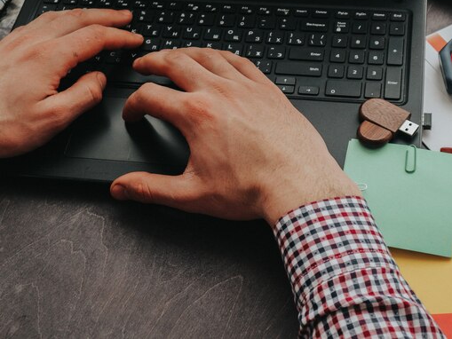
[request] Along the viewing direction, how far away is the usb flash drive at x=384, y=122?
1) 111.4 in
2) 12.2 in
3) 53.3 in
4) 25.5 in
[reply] 4
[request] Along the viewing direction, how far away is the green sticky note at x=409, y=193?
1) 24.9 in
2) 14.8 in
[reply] 1
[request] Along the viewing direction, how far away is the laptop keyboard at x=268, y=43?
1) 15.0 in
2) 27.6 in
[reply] 2
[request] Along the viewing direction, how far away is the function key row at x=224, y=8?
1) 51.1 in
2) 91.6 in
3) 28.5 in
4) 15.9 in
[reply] 3
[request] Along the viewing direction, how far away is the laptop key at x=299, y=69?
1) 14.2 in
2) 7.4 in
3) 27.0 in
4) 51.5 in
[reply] 3
